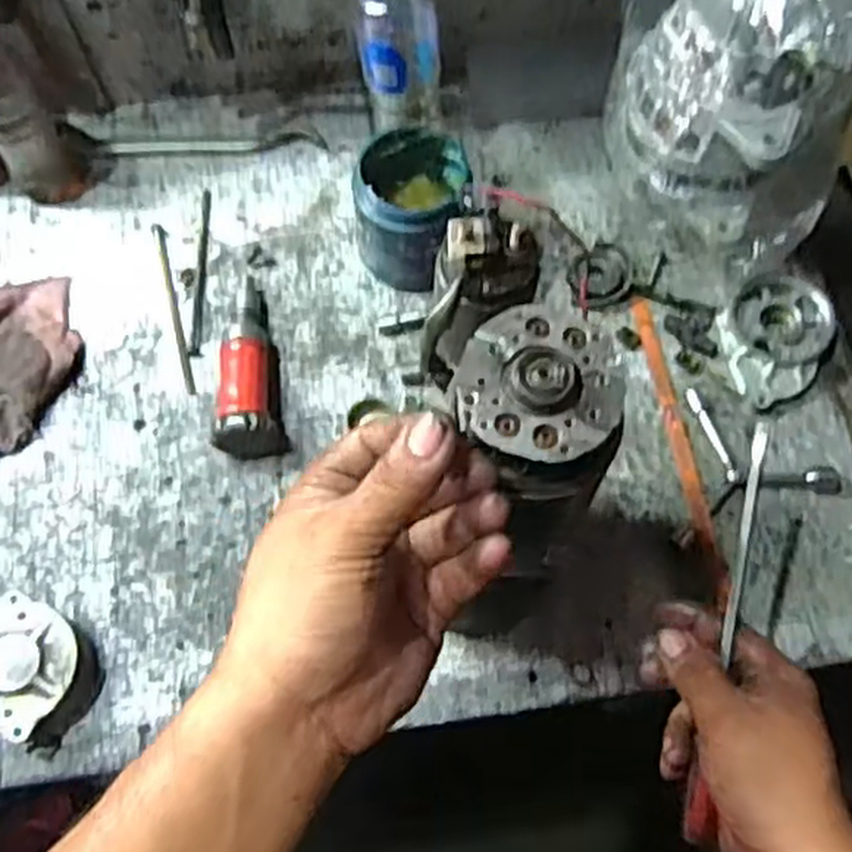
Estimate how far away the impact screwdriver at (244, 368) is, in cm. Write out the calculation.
Edges: (248, 277), (247, 460)
Physical size across the view ≈ 14.3 cm
Size in pixels = √((248 - 247)² + (460 - 277)²) = 183 px
Focal length ≈ 910 px
Depth = focal length × physical size / size in pixels = 910 × 14.3 / 183 = 71.1 cm
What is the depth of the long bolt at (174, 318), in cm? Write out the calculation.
Edges: (157, 224), (193, 394)
Physical size across the view ≈ 14.5 cm
Size in pixels = √((193 - 157)² + (394 - 224)²) = 174 px
Depth = focal length × physical size / size in pixels = 910 × 14.5 / 174 = 75.8 cm
